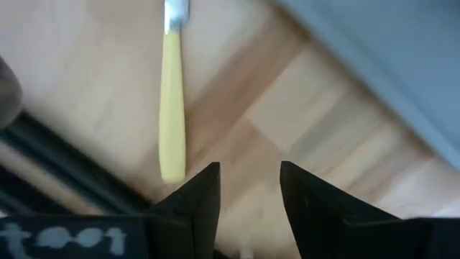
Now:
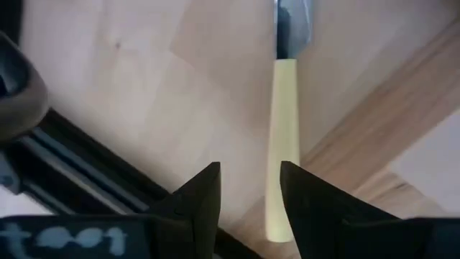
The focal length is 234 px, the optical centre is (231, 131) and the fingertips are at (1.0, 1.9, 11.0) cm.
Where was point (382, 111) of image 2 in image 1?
[238, 72]
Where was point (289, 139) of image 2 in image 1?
[177, 98]
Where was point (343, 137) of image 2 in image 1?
[214, 92]
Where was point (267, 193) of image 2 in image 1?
[160, 142]
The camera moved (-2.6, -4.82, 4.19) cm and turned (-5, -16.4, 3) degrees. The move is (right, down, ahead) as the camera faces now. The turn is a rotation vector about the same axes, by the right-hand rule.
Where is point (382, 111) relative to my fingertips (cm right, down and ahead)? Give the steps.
In image 1: (238, 72)
Lens distortion: small
Without the rotation = (238, 72) rotated by (5, 16.4, -3) degrees = (305, 44)
Shift in x = 305 − 382 = -77 px
Pixels from centre = 305 − 231 = 74 px
Depth = (focal length × move right − pixels from centre × move ahead) ÷ shift = (234 × (-2.6) − 74 × 4.19) ÷ (-77) = (-608.4 − 310.06) ÷ (-77) = -918.46 ÷ (-77) = 11.9 cm
Right of the camera = (x − centre x) × depth ÷ focal length = (382 − 231) × 11.9 ÷ 234 = 7.7 cm
Down from the camera = (y − centre y) × depth ÷ focal length = (111 − 131) × 11.9 ÷ 234 = -1.0 cm
Offset = (right, down, depth) − fingertips = (7.7, -1.0, 11.9) − (1.0, 1.9, 11.0) = (6.7, -2.9, 0.9) cm
Is that point where the fingertips would close? no
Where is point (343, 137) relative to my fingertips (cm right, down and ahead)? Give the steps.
In image 1: (214, 92)
Lens distortion: small
Without the rotation = (214, 92) rotated by (5, 16.4, -3) degrees = (279, 69)
Shift in y = 69 − 137 = -68 px
Pixels from centre = 69 − 131 = -62 px
Depth = (focal length × move down − pixels from centre × move ahead) ÷ shift = (234 × (-4.82) − (-62) × 4.19) ÷ (-68) = (-1127.88 − (-259.78)) ÷ (-68) = -868.1 ÷ (-68) = 12.8 cm
Right of the camera = (x − centre x) × depth ÷ focal length = (343 − 231) × 12.8 ÷ 234 = 6.1 cm
Down from the camera = (y − centre y) × depth ÷ focal length = (137 − 131) × 12.8 ÷ 234 = 0.3 cm
Offset = (right, down, depth) − fingertips = (6.1, 0.3, 12.8) − (1.0, 1.9, 11.0) = (5.1, -1.6, 1.8) cm
Is that point where the fingertips would close? no
